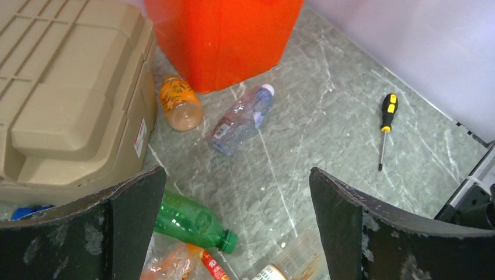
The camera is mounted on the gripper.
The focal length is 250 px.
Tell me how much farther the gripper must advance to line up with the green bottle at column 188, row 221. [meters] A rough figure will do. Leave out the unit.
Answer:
0.05
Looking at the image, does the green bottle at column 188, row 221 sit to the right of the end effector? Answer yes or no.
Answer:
no
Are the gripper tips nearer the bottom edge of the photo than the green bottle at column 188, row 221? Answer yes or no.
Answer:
no
